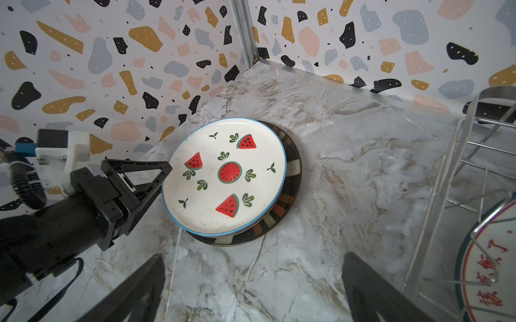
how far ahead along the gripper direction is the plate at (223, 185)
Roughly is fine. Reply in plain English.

The axial distance from the jaws to the plate at (223, 185) is 18 centimetres.

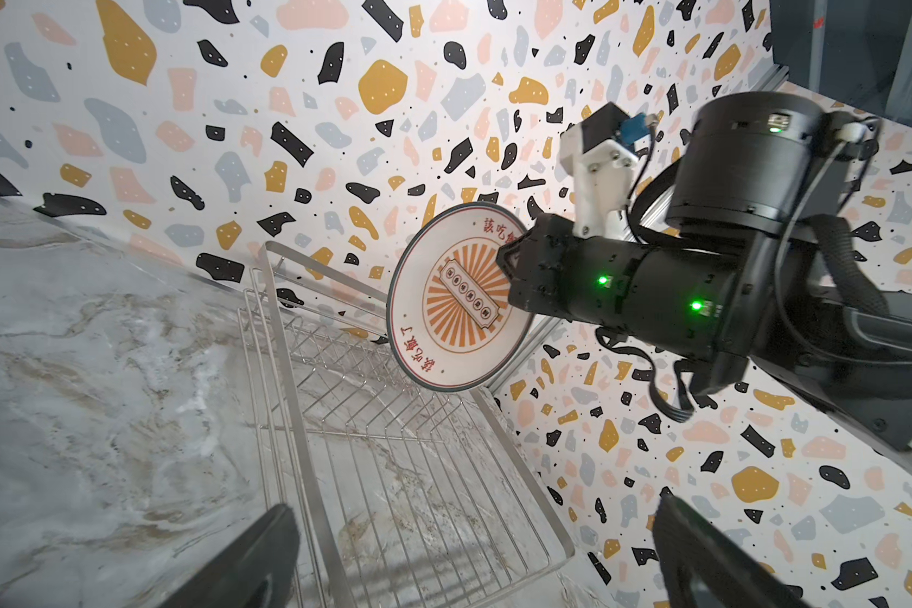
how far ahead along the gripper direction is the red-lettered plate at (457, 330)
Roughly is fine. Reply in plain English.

The axial distance from the jaws to the red-lettered plate at (457, 330) is 24 centimetres.

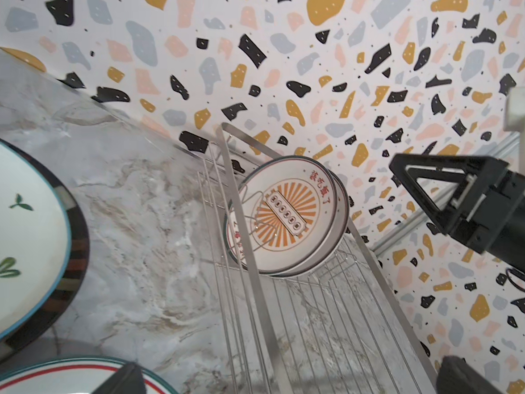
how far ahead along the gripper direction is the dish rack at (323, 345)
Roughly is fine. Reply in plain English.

The axial distance from the jaws to the dish rack at (323, 345) is 26 centimetres.

